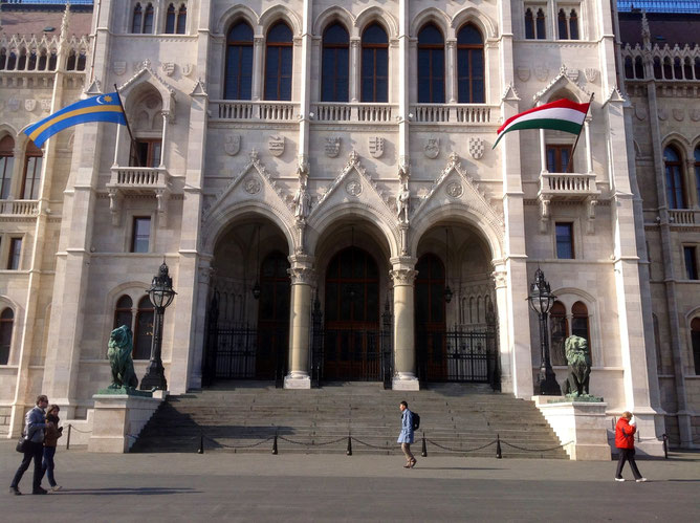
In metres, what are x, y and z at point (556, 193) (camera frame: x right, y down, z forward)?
(8.83, -2.91, 28.30)

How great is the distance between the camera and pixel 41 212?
103 feet

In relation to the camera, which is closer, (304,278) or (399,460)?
(399,460)

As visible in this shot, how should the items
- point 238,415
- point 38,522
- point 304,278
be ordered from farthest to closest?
point 304,278 → point 238,415 → point 38,522

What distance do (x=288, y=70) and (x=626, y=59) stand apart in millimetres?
18006

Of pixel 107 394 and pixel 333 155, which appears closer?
pixel 107 394

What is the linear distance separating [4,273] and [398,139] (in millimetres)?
19432

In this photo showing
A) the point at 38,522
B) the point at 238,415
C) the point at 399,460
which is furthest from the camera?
the point at 238,415

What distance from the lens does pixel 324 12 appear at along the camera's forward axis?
31.1m

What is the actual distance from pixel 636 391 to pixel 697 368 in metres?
7.63

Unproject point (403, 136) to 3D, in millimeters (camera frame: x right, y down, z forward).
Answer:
(2388, -5517, 29344)

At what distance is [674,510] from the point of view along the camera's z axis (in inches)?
425

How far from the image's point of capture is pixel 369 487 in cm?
1277

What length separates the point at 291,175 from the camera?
29203 millimetres

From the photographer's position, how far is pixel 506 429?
72.7 ft

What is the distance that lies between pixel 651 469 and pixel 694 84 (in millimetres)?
23597

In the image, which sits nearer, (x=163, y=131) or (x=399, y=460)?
(x=399, y=460)

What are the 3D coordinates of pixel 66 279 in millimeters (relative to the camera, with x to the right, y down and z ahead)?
(-11659, 733, 27281)

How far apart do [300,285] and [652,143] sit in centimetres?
1986

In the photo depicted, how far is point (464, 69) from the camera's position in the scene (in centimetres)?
3123

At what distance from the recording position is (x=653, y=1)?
44.8 m

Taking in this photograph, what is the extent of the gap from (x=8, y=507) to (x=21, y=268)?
23757mm

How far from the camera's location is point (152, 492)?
11.9 metres
